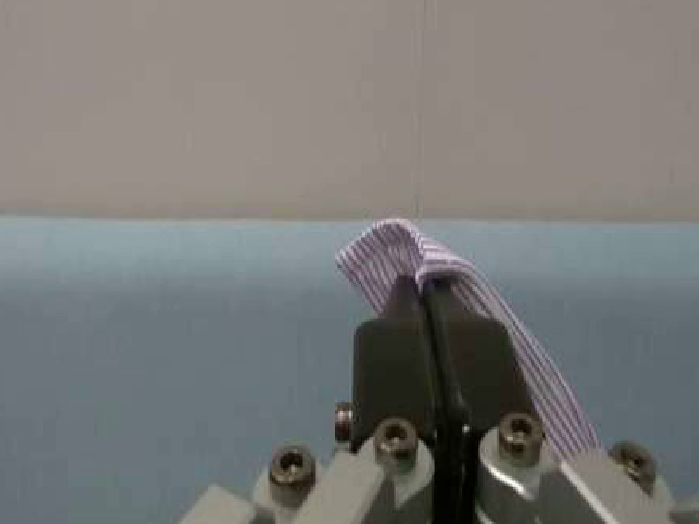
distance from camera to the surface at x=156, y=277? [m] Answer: About 0.568 m.
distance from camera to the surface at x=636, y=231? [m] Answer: About 0.577 m.
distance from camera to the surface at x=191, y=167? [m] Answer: About 0.612 m.
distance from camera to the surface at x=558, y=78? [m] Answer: About 0.583 m.
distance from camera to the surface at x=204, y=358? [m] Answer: About 0.574 m.
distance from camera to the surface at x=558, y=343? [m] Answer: About 0.560 m.
